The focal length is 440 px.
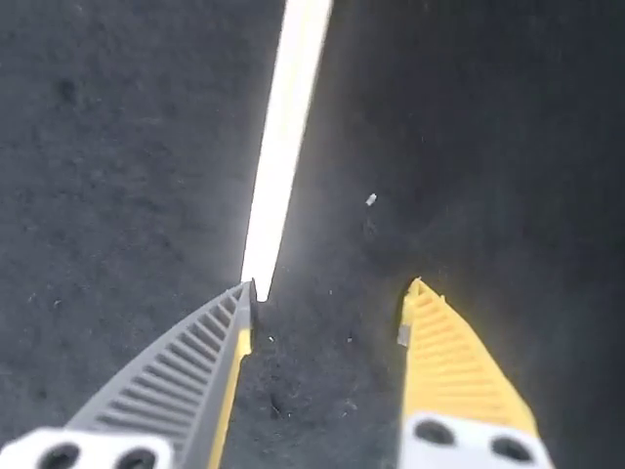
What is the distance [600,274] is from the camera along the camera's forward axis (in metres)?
0.147

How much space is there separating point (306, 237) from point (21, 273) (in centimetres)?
11.9

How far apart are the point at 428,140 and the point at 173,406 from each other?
4.24 inches

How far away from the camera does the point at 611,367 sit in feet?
0.507

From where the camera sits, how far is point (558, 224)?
14.5cm

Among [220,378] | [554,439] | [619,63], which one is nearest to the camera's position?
[220,378]

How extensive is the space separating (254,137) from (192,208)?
35mm

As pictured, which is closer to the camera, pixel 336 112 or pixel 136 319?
pixel 336 112

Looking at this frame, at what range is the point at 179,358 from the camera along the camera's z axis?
9.5cm

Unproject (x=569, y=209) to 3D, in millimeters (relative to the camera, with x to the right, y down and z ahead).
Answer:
(86, -6, 143)

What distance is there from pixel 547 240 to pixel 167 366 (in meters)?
0.124

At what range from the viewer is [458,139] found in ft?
0.465

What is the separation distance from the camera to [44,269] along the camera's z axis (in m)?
0.179

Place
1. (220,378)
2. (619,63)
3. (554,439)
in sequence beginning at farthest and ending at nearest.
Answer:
1. (554,439)
2. (619,63)
3. (220,378)

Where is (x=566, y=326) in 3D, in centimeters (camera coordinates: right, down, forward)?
(9.1, 3.4, 15.3)

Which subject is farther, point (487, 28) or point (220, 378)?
point (487, 28)

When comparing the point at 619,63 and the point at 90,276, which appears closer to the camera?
the point at 619,63

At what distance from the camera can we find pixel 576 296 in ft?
0.491

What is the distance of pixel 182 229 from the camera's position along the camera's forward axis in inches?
6.49

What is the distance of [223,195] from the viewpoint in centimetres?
15.9

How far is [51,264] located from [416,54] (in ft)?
0.514

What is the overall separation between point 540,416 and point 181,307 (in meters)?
0.140

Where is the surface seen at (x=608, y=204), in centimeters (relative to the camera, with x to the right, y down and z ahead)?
(9.7, -0.8, 14.1)
